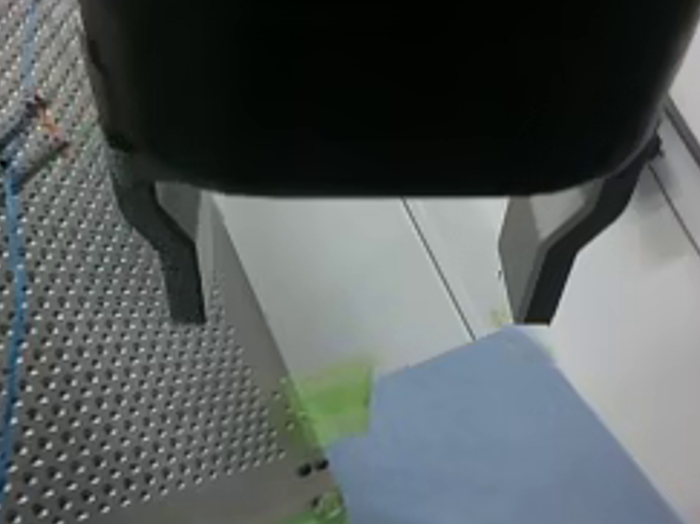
Q: Width of the green tape near (329, 393) greater than 5 cm? Yes or no?
A: yes
